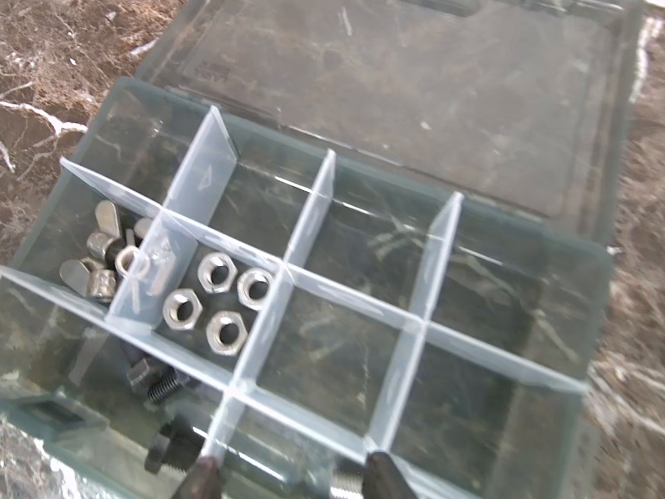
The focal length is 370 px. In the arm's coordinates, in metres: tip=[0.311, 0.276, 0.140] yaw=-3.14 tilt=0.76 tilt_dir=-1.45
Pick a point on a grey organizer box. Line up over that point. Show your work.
Grey organizer box: at (418, 349)
Going straight down, the gripper lands at: (312, 422)
Gap right in the picture ≈ 0.051 m
Gap up in the picture ≈ 0.034 m
Picture right, in the arm's axes = (cos(yaw), sin(yaw)) = (cos(-3.14), sin(-3.14)) = (-1.000, -0.002)
Picture up, in the arm's axes = (-sin(yaw), cos(yaw)) = (0.002, -1.000)
Move = gap right · picture right + gap up · picture up = 0.051 · (-1.000, -0.002) + 0.034 · (0.002, -1.000) = (-0.051, -0.034) m
Target = tip + move = (0.311, 0.276) + (-0.051, -0.034) = (0.260, 0.242) m
Length of the move = √((-0.051)² + (-0.034)²) = 0.061 m
Lined up to begin with (within 0.02 m)? 0.061 ≥ 0.02, so no
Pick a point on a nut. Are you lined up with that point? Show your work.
Nut: at (215, 272)
Going straight down, the gripper lands at: (312, 422)
Gap right in the picture ≈ -0.063 m
Gap up in the picture ≈ 0.086 m
Picture right, in the arm's axes = (cos(yaw), sin(yaw)) = (cos(-3.14), sin(-3.14)) = (-1.000, -0.002)
Picture up, in the arm's axes = (-sin(yaw), cos(yaw)) = (0.002, -1.000)
Move = gap right · picture right + gap up · picture up = -0.063 · (-1.000, -0.002) + 0.086 · (0.002, -1.000) = (0.063, -0.086) m
Target = tip + move = (0.311, 0.276) + (0.063, -0.086) = (0.374, 0.190) m
Length of the move = √(0.063² + (-0.086)²) = 0.107 m
Lined up (within 0.02 m)? 0.107 ≥ 0.02, so no
